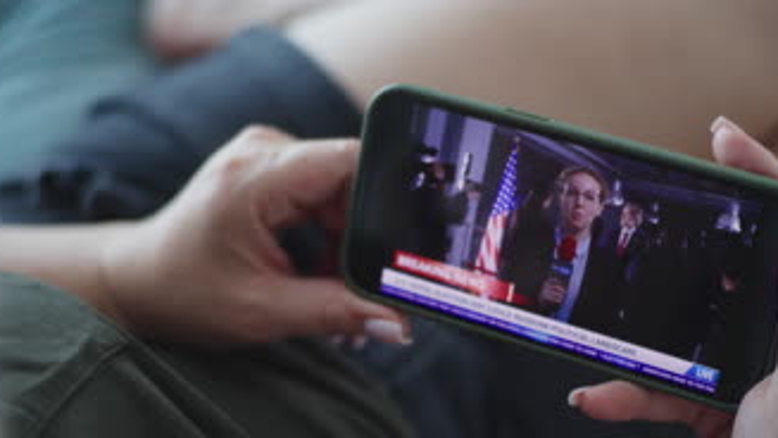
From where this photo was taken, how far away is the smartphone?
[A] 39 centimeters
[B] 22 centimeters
A
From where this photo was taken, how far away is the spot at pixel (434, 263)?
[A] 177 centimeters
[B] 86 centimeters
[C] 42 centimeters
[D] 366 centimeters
C
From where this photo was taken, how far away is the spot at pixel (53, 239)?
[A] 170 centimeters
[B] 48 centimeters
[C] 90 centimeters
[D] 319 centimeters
B
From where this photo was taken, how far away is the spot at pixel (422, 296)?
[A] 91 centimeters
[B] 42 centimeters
B
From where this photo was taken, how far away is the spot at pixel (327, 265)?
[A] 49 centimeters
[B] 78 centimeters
A
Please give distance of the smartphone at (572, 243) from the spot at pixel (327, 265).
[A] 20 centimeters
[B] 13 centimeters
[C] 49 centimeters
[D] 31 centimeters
B
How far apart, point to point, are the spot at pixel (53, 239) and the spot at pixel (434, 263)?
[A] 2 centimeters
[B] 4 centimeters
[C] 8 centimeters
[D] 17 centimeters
D
